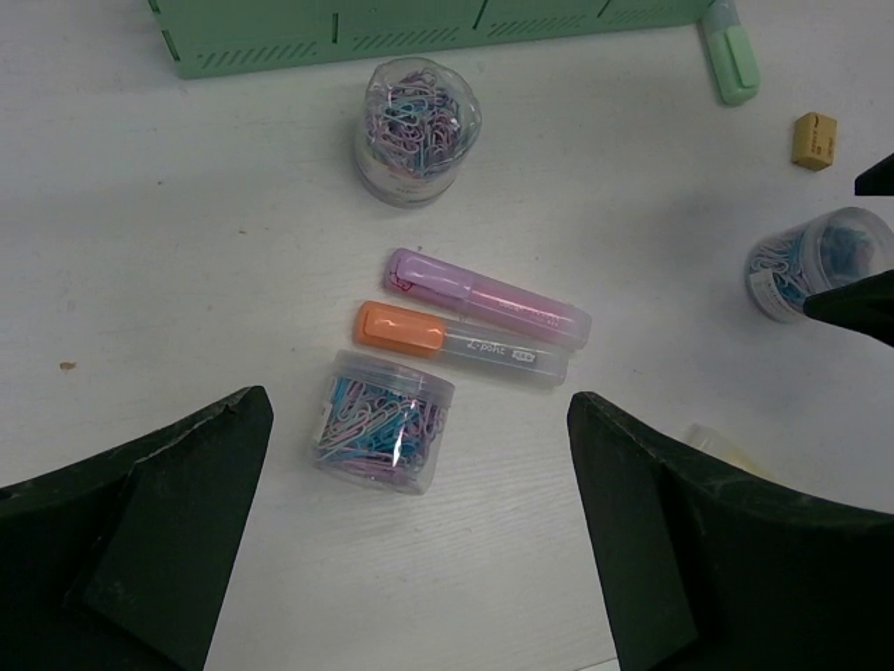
Of the pink highlighter @ (416, 276) and the small tan eraser @ (815, 129), the one nearer the lens is the pink highlighter.
Based on the photo, the length of the small tan eraser @ (815, 129) is estimated at 3.6 centimetres.
In reality, the small tan eraser @ (815, 129) is 2.5 centimetres wide.
The pink highlighter @ (416, 276) measures 2.3 centimetres across.
The maximum extent of the pink highlighter @ (416, 276) is roughly 11.8 centimetres.
